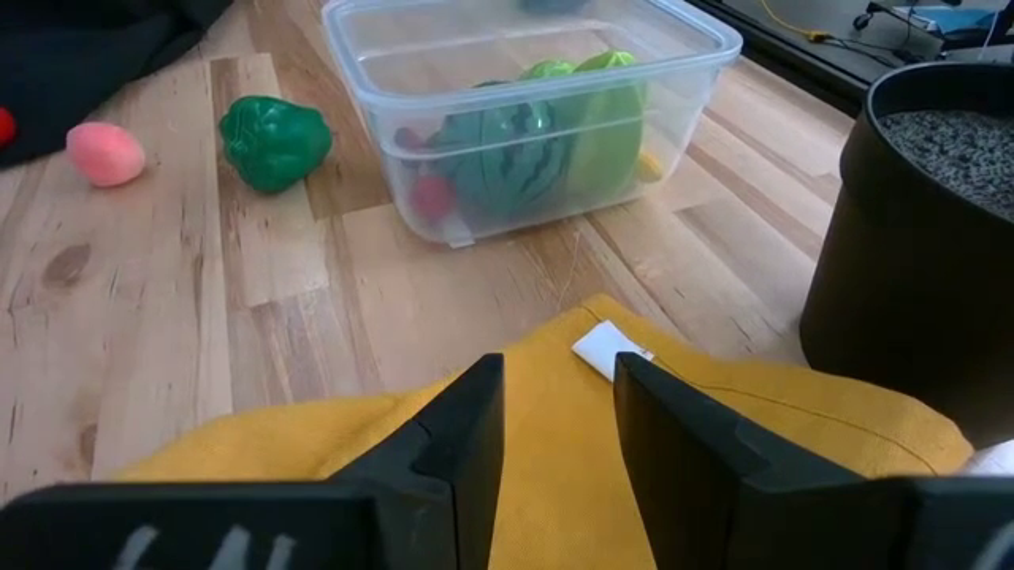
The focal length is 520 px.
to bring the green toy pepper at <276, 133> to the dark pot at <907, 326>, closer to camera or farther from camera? Closer.
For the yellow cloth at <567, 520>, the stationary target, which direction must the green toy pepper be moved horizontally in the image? Right.
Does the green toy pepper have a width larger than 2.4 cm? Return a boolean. True
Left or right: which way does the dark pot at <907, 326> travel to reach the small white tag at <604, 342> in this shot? Left.
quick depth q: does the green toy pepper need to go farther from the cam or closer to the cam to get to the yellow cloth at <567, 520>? Closer.
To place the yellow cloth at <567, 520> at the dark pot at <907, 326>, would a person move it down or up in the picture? Up.
